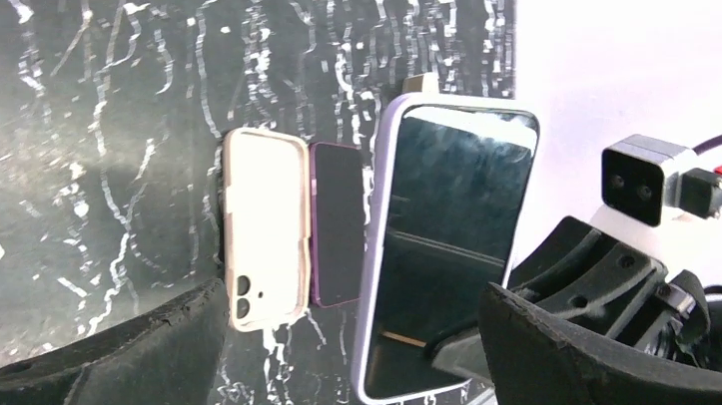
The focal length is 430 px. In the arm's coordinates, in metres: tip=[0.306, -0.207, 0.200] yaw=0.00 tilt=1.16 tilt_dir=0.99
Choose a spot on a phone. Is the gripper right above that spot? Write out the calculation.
Phone: at (455, 142)
Where the gripper would land: (121, 266)
Offset right in the image: about 0.044 m
Offset up in the image: about 0.057 m
Image right, in the arm's axes = (cos(yaw), sin(yaw)) = (cos(0.00), sin(0.00)) = (1.000, 0.000)
Image up, in the arm's axes = (-sin(yaw), cos(yaw)) = (0.000, 1.000)
Move = offset right * image right + offset up * image up = 0.044 * (1.000, 0.000) + 0.057 * (0.000, 1.000) = (0.044, 0.057) m
New position = tip + move = (0.306, -0.207) + (0.044, 0.057) = (0.350, -0.150) m
Distance to move = sqrt(0.044^2 + 0.057^2) = 0.072 m
Lined up (within 0.02 m)? 0.072 >= 0.02, so no
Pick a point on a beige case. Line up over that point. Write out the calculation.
Beige case: at (265, 160)
Where the gripper would land: (121, 266)
Offset right in the image: about 0.104 m
Offset up in the image: about 0.079 m
Image right, in the arm's axes = (cos(yaw), sin(yaw)) = (cos(0.00), sin(0.00)) = (1.000, 0.000)
Image up, in the arm's axes = (-sin(yaw), cos(yaw)) = (0.000, 1.000)
Move = offset right * image right + offset up * image up = 0.104 * (1.000, 0.000) + 0.079 * (0.000, 1.000) = (0.104, 0.079) m
New position = tip + move = (0.306, -0.207) + (0.104, 0.079) = (0.410, -0.128) m
Distance to move = sqrt(0.104^2 + 0.079^2) = 0.131 m
Lined up to begin with (within 0.02 m)? 0.131 >= 0.02, so no
